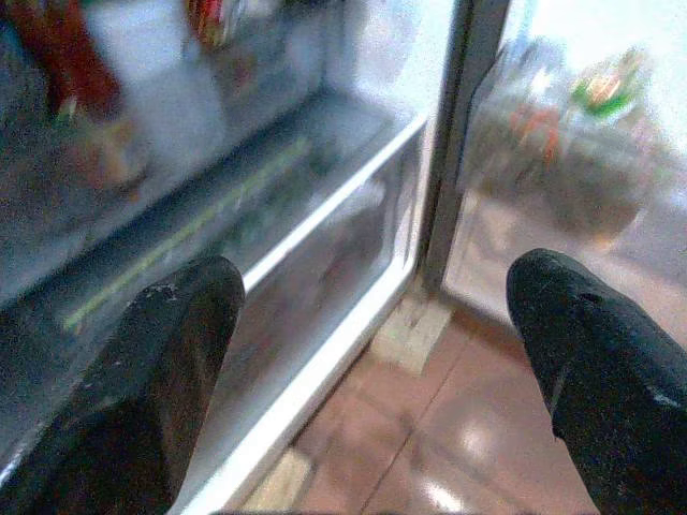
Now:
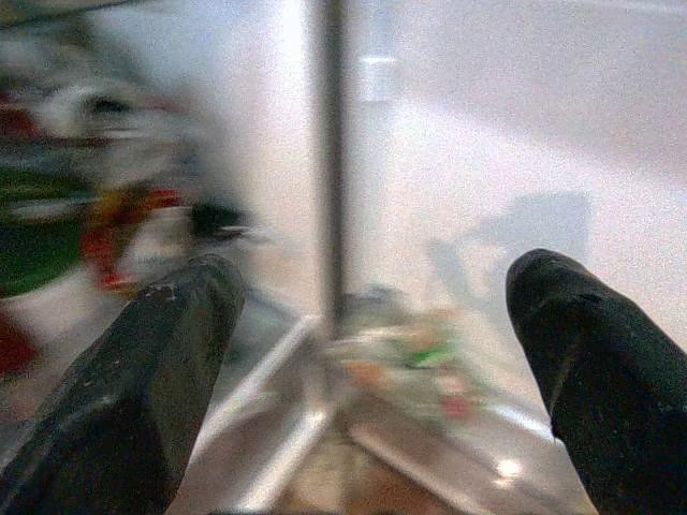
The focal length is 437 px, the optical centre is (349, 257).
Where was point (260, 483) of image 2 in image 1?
[348, 326]
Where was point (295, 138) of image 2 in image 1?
out of view
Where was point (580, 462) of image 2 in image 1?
on the gripper
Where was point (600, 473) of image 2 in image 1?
on the gripper
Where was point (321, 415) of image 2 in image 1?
[410, 263]
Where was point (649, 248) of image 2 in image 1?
out of view
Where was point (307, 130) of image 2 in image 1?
out of view
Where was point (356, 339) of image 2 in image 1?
[520, 85]
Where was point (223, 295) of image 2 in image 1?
on the gripper
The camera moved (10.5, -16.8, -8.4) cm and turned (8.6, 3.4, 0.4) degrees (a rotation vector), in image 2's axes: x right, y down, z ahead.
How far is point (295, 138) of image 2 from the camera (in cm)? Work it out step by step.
In image 1: out of view, so can't triangulate
Depth by eye ~ 42.9 cm
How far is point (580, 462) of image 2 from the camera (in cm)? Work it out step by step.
In image 1: it moves with the camera, so can't triangulate
Depth by eye ~ 7.3 cm
